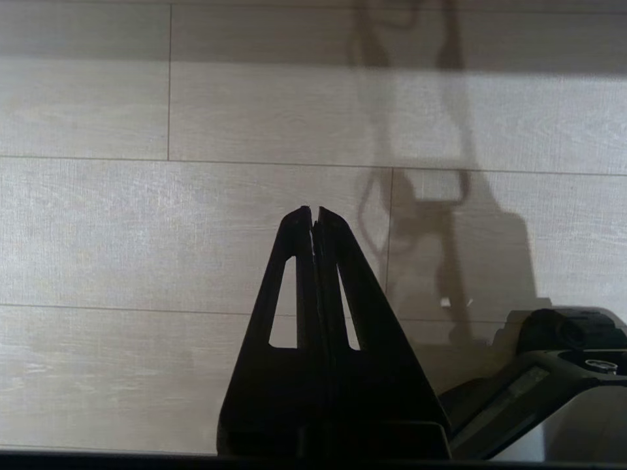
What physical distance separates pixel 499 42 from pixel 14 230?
0.664 metres

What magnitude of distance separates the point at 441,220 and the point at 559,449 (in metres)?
0.291

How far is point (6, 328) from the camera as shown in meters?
0.530

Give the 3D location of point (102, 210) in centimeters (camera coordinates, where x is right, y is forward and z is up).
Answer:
(-27.4, 52.8, 3.2)

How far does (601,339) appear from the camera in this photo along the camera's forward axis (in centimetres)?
45.4

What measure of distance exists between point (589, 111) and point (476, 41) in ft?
0.549

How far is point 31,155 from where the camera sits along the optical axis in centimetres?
51.7

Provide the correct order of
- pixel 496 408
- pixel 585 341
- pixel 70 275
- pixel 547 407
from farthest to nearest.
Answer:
pixel 70 275 > pixel 585 341 > pixel 496 408 > pixel 547 407

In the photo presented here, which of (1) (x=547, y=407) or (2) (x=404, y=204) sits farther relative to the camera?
(2) (x=404, y=204)

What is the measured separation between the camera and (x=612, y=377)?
33.3 centimetres

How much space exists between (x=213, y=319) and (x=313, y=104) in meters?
0.304

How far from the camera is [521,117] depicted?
55.6 centimetres

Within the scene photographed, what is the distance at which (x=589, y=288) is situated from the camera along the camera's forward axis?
579 millimetres

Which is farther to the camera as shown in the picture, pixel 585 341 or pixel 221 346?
pixel 221 346

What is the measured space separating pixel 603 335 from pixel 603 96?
30.0 cm

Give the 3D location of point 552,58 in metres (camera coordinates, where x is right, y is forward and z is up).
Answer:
(0.295, 0.552, 0.219)

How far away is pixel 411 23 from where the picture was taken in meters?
0.537

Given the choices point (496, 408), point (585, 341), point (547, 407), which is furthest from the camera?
point (585, 341)

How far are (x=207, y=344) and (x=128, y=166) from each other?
25.3cm

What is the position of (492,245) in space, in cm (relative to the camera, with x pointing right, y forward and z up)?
(22.9, 56.7, -1.4)

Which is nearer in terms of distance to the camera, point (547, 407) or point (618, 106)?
point (547, 407)

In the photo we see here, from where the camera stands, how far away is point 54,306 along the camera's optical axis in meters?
0.532

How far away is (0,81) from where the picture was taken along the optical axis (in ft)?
1.663
